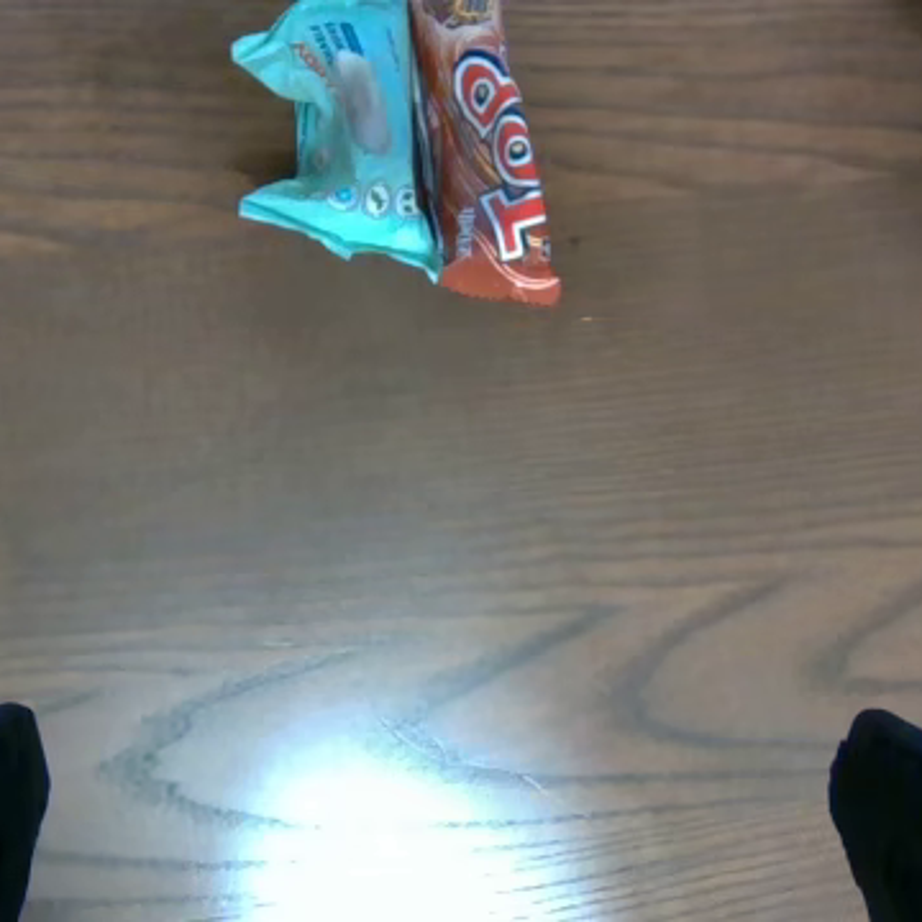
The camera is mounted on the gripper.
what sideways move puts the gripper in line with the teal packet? Measured left/right from the fingertips, the teal packet sits 38 millimetres left.
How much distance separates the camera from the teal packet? The camera is separated from the teal packet by 317 millimetres.
